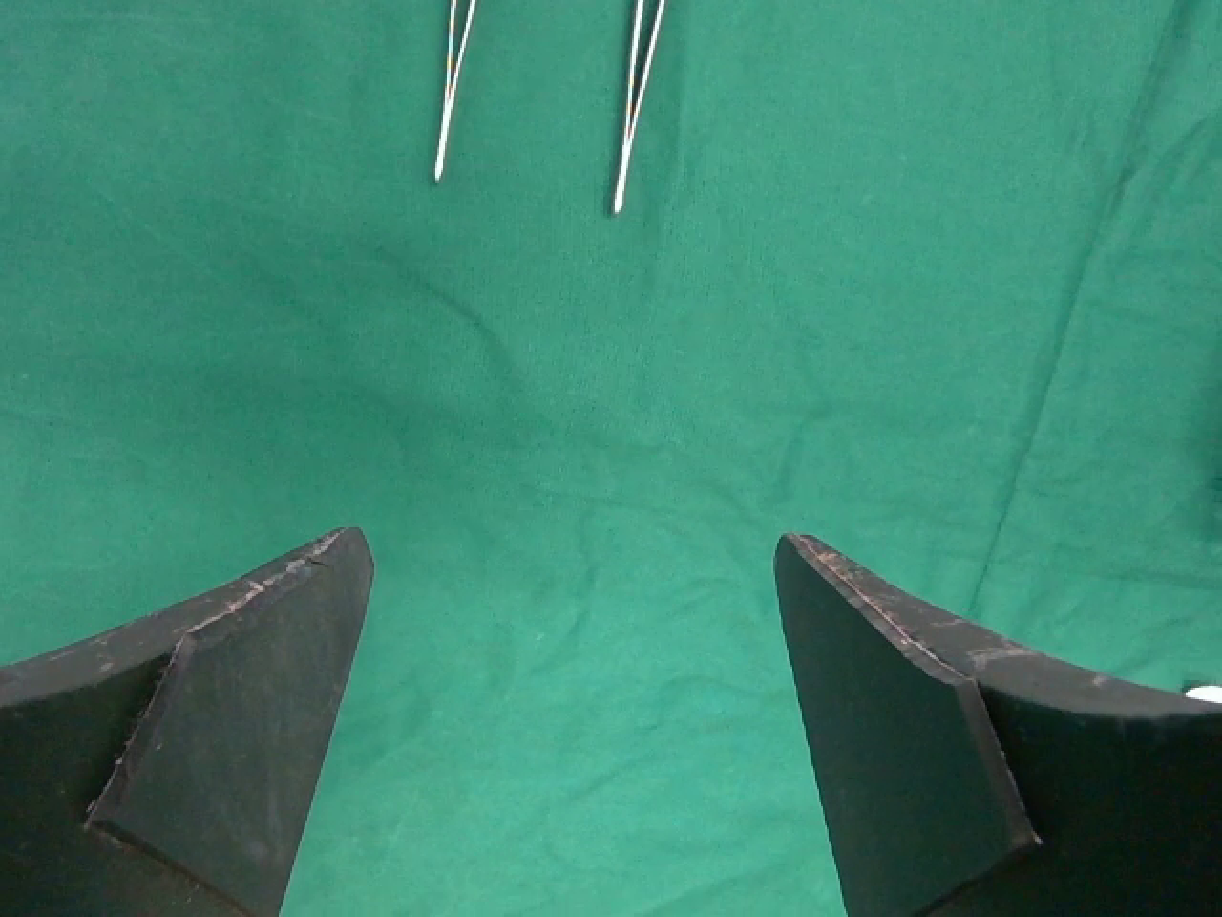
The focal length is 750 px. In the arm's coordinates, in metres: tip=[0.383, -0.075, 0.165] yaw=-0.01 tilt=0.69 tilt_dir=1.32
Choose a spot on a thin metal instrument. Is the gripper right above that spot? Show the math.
Thin metal instrument: at (634, 48)
Spot straight below the gripper: (514, 427)
Gap right in the picture ≈ 0.046 m
Gap up in the picture ≈ 0.135 m
Picture right, in the arm's axes = (cos(yaw), sin(yaw)) = (cos(-0.01), sin(-0.01)) = (1.000, -0.010)
Picture up, in the arm's axes = (-sin(yaw), cos(yaw)) = (0.010, 1.000)
Move = gap right · picture right + gap up · picture up = 0.046 · (1.000, -0.010) + 0.135 · (0.010, 1.000) = (0.047, 0.135) m
New position = tip + move = (0.383, -0.075) + (0.047, 0.135) = (0.430, 0.060) m
Distance to move = √(0.047² + 0.135²) = 0.143 m
Lined up (within 0.02 m)? 0.143 ≥ 0.02, so no
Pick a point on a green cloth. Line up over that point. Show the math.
Green cloth: at (892, 314)
Spot straight below the gripper: (514, 427)
Gap right in the picture ≈ 0.155 m
Gap up in the picture ≈ 0.043 m
Picture right, in the arm's axes = (cos(yaw), sin(yaw)) = (cos(-0.01), sin(-0.01)) = (1.000, -0.010)
Picture up, in the arm's axes = (-sin(yaw), cos(yaw)) = (0.010, 1.000)
Move = gap right · picture right + gap up · picture up = 0.155 · (1.000, -0.010) + 0.043 · (0.010, 1.000) = (0.155, 0.041) m
New position = tip + move = (0.383, -0.075) + (0.155, 0.041) = (0.538, -0.034) m
Distance to move = √(0.155² + 0.041²) = 0.160 m
Lined up before the move (within 0.02 m)? 0.160 ≥ 0.02, so no
